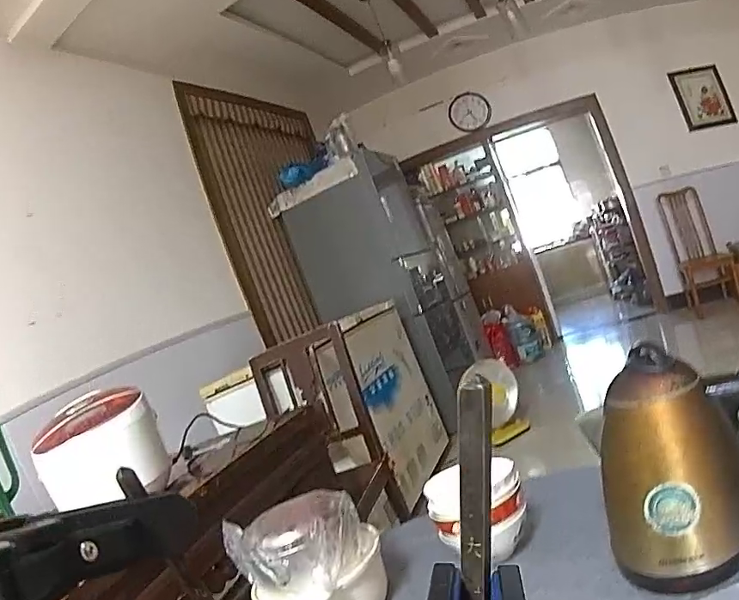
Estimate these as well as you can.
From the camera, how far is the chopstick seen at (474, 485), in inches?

about 3.7 inches

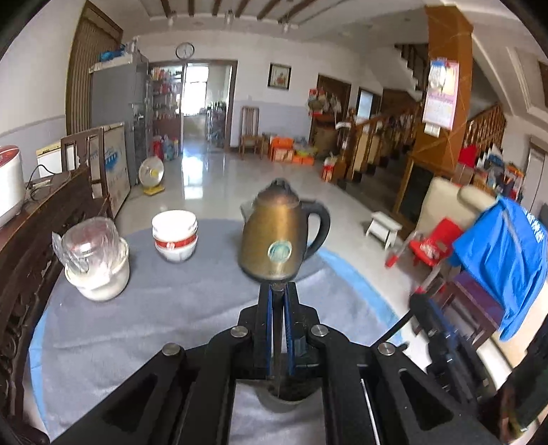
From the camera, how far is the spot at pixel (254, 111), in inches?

about 159.5 inches

